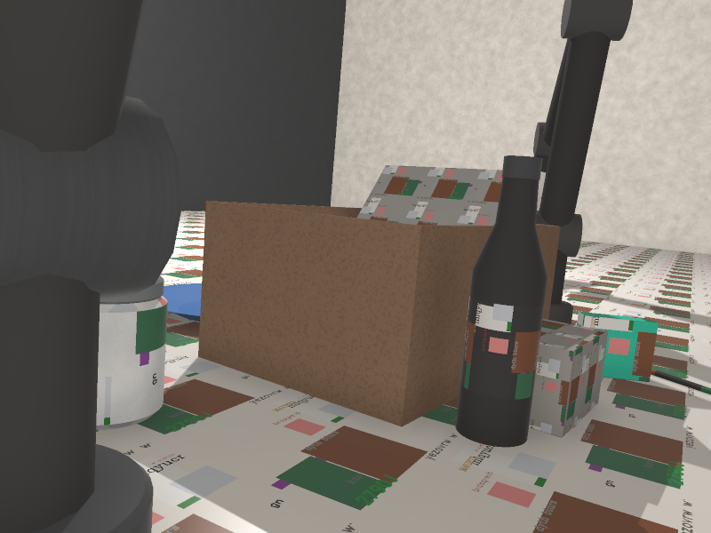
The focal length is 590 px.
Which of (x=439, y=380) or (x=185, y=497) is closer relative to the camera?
(x=185, y=497)

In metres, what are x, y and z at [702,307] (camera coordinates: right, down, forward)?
(0.777, 0.093, 1.319)

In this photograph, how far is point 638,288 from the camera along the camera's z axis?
5.168 feet

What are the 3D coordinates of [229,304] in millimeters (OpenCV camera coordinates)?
(-130, 39, 610)

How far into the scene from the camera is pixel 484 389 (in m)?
0.471

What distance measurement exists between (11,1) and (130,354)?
0.288 meters

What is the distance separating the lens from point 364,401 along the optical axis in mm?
517

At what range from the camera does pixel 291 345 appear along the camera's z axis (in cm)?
56.4

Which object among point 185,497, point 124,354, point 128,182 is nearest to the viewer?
point 128,182

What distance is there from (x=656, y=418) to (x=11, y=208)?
0.571m

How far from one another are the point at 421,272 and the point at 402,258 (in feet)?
0.065

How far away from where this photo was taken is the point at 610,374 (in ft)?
2.278

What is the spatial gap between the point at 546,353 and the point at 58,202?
1.325 feet

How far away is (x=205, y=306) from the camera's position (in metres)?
0.632

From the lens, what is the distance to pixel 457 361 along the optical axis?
0.571 m

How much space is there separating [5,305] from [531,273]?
0.355m

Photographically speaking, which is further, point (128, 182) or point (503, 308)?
point (503, 308)

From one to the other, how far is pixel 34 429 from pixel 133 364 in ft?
0.640

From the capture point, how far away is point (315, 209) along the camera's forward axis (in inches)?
30.09

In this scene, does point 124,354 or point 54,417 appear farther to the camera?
point 124,354

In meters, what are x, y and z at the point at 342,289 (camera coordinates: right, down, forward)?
(-0.011, 0.020, 0.524)

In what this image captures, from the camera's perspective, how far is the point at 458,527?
351 mm

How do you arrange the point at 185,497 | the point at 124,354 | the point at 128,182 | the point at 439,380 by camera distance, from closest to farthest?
the point at 128,182, the point at 185,497, the point at 124,354, the point at 439,380
